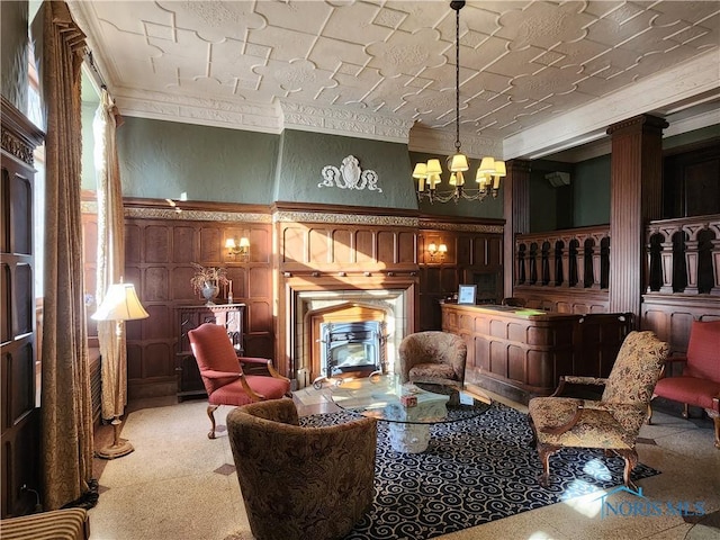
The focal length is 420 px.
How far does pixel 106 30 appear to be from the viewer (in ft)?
13.4

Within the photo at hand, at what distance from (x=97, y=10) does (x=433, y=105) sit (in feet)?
13.2

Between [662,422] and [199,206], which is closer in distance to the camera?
[662,422]

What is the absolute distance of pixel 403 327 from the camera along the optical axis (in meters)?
6.56

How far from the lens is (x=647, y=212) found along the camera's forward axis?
546 cm

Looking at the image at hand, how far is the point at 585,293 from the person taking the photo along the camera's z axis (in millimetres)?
6410

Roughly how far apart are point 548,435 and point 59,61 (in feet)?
14.5

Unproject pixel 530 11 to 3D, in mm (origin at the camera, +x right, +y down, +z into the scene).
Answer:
(1529, -2316, 3801)

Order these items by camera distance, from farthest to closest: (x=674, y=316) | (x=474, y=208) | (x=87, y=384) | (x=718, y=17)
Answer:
(x=474, y=208) > (x=674, y=316) > (x=718, y=17) > (x=87, y=384)

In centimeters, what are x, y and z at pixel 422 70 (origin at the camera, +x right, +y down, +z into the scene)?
(72, -232, 491)

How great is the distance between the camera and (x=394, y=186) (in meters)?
6.55

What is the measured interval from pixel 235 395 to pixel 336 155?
3697mm

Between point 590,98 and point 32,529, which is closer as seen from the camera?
point 32,529

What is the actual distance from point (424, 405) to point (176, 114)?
192 inches

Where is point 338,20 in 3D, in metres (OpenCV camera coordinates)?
(-0.20, -2.31, 3.92)

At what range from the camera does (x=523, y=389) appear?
516 centimetres

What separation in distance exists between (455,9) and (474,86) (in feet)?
5.69

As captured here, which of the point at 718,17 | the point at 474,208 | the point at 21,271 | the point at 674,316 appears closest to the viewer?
the point at 21,271

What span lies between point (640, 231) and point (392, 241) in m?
3.29

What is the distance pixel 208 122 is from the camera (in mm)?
5844

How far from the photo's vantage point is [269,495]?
2.31 metres

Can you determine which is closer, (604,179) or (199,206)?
(199,206)

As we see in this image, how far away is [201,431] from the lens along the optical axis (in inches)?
174
